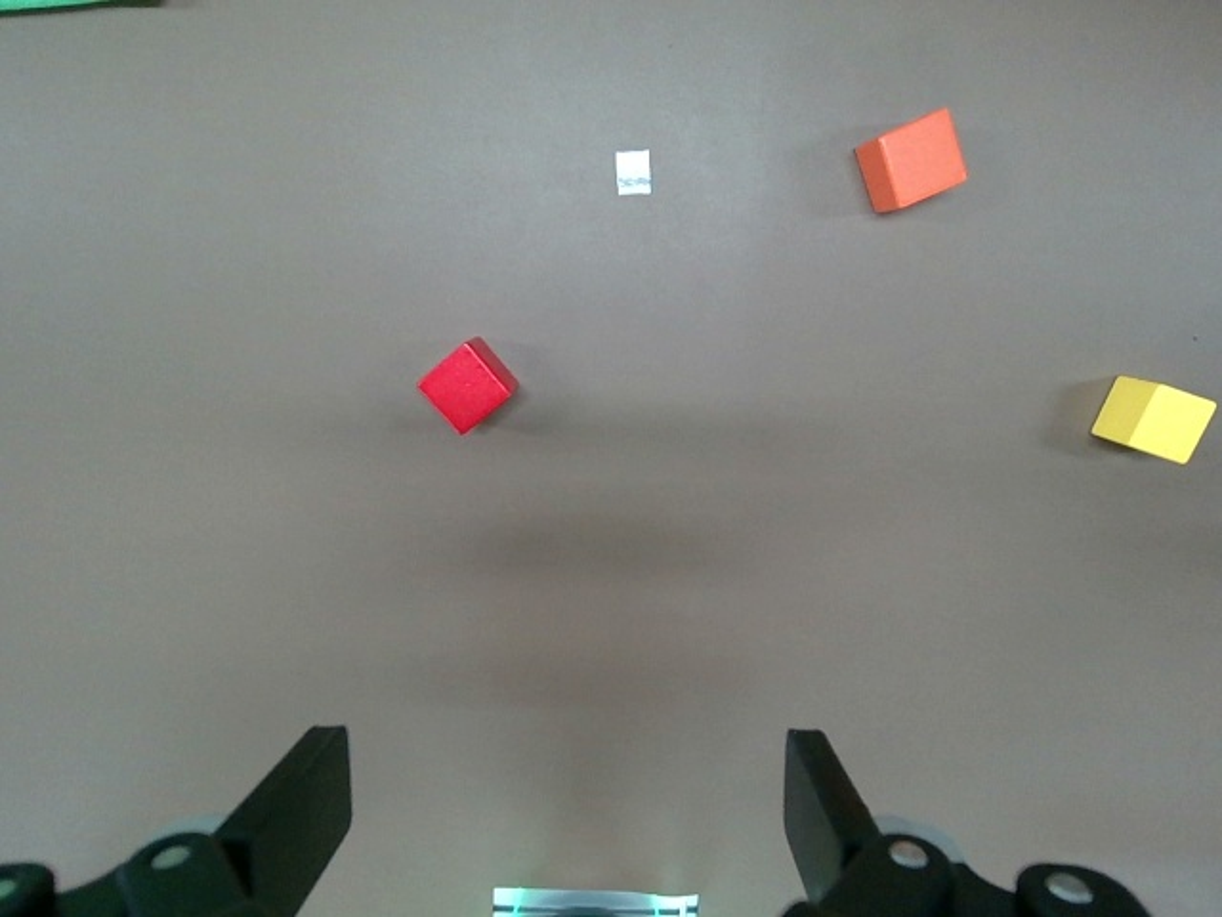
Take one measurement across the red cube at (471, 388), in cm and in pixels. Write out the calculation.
Physical size ~ 5.1 cm
Opposite edges: (444, 357), (492, 412)
Size in the image = sqrt((492 - 444)**2 + (412 - 357)**2) = 73 px
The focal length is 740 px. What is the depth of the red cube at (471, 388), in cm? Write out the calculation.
Distance from the camera = focal length * physical size / size in the image = 740 * 5.1 / 73 = 51.7 cm
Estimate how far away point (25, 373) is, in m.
0.558
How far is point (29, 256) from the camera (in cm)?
53.5
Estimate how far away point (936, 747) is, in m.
0.667
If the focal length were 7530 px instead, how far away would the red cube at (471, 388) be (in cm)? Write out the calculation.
Distance from the camera = focal length * physical size / size in the image = 7530 * 5.1 / 73 = 526.1 cm
